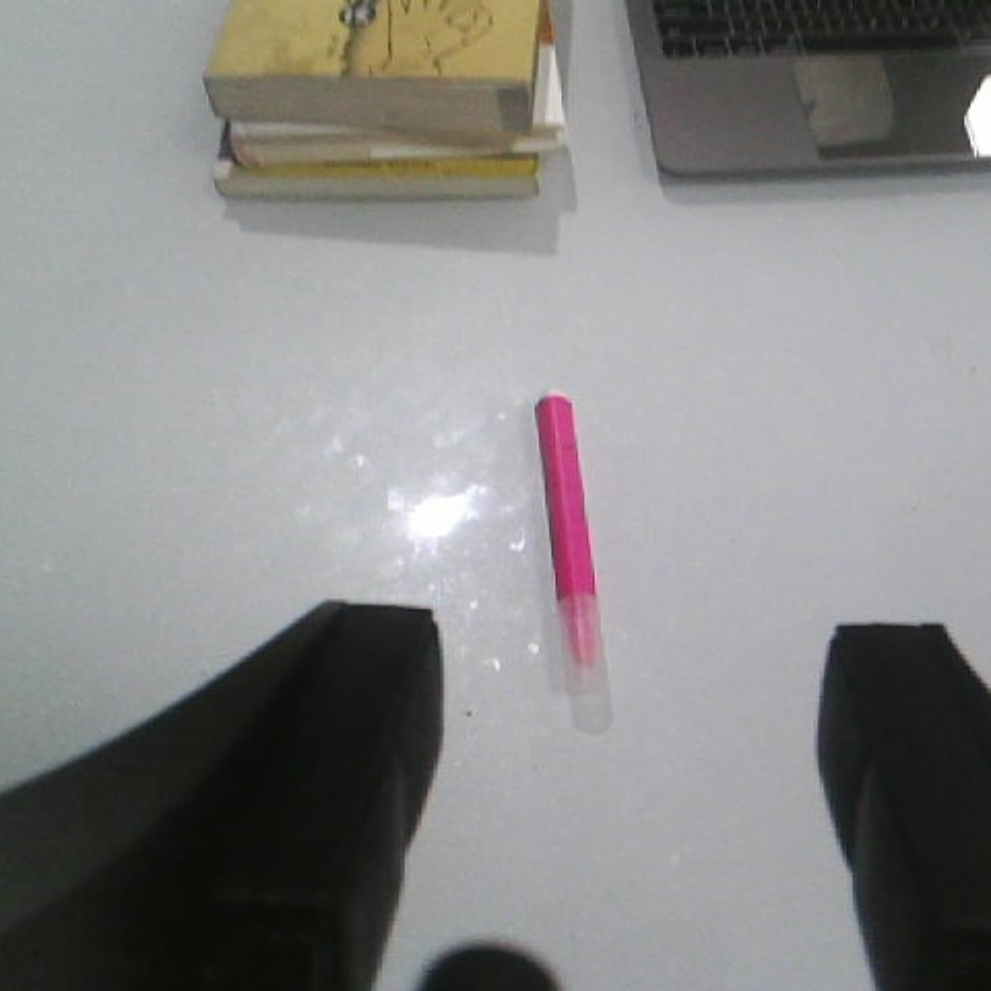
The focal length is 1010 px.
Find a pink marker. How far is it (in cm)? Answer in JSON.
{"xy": [566, 500], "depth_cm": 39.9}
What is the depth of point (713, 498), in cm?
42.1
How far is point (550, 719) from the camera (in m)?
0.366
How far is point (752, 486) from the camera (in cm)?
42.5
